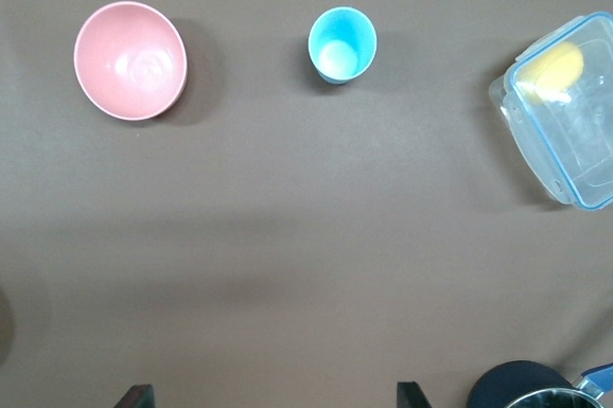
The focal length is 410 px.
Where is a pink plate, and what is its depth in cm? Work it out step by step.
Position in the image: (128, 51)
Endpoints: (80, 85), (179, 36)
Size in the image = √((179 − 80)² + (85 − 36)²) = 110 px
Real size ≈ 13.6 cm
Distance from the camera = focal length × real size ÷ size in the image = 410 × 13.6 ÷ 110 = 50.7 cm
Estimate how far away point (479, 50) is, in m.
0.527
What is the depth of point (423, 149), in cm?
55.2
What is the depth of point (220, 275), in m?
0.588
